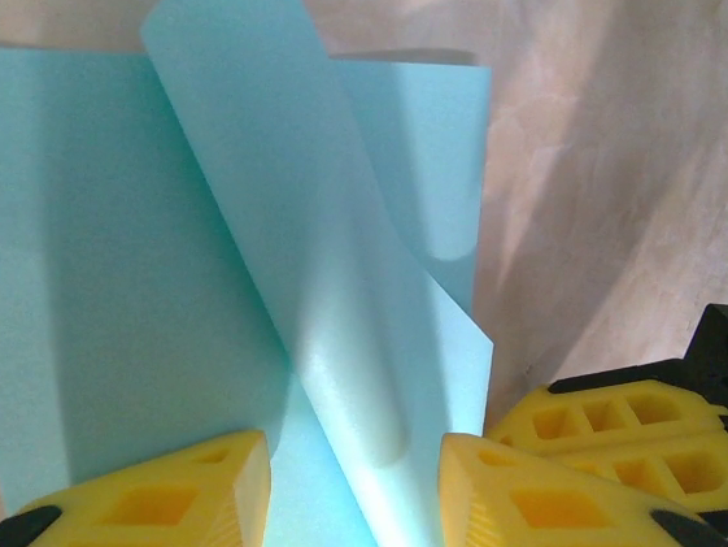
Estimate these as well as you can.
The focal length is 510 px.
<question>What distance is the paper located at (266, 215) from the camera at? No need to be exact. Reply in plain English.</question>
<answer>It's 7 cm away.</answer>
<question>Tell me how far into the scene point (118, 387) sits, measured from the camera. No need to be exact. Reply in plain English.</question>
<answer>I'd estimate 7 cm.</answer>
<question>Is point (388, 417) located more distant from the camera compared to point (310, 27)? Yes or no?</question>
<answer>Yes.</answer>
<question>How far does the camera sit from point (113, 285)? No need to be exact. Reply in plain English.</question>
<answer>Approximately 7 cm.</answer>
